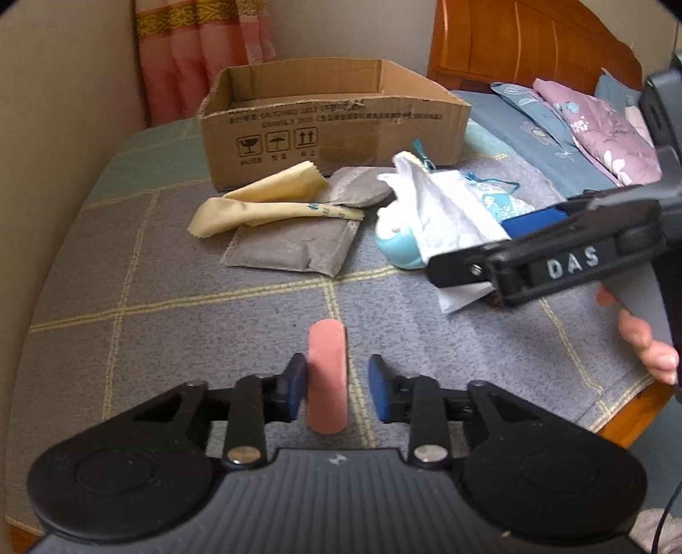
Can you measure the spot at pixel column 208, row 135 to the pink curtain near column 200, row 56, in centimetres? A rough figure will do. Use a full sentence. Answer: The direct distance between the spot at pixel column 208, row 135 and the pink curtain near column 200, row 56 works out to 52 cm.
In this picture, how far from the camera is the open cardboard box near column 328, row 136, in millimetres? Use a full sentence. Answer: The camera is separated from the open cardboard box near column 328, row 136 by 252 mm.
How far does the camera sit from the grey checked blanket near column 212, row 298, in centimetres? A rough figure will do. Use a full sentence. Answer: The distance from the camera to the grey checked blanket near column 212, row 298 is 19 cm.
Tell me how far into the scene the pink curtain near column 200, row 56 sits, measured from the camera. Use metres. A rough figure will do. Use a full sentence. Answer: In camera coordinates, the pink curtain near column 200, row 56 has a depth of 0.51 m.
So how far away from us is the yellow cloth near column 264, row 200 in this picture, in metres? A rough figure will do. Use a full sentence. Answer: Measured from the camera, the yellow cloth near column 264, row 200 is 0.22 m away.
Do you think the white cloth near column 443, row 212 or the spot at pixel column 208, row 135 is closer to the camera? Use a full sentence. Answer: Comparing how far the white cloth near column 443, row 212 and the spot at pixel column 208, row 135 are from the camera, the nearer is the white cloth near column 443, row 212.
